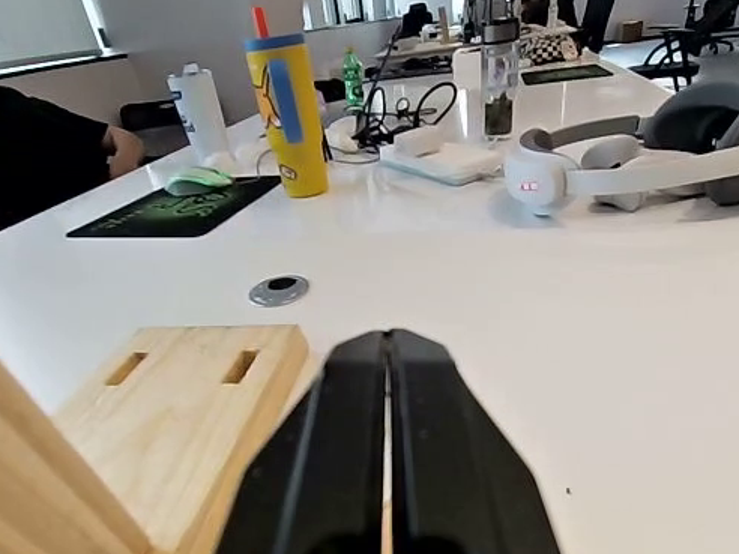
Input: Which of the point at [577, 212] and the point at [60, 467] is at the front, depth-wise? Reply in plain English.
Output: In the depth comparison of the point at [577, 212] and the point at [60, 467], the closer one is the point at [60, 467].
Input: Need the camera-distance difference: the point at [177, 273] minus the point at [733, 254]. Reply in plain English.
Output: From the camera, the point at [177, 273] is more distant than the point at [733, 254] by 4.5 in.
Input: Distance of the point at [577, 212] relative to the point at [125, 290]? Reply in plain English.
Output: The 3D distance between the point at [125, 290] and the point at [577, 212] comes to 17.4 in.
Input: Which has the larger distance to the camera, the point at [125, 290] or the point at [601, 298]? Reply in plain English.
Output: In this photo, of the point at [125, 290] and the point at [601, 298], the more distant one is the point at [125, 290].
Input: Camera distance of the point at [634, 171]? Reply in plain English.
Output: The point at [634, 171] sits 16.4 in from the camera.
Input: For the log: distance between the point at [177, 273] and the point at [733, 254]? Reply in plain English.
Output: The distance of the point at [177, 273] from the point at [733, 254] is about 18.9 in.
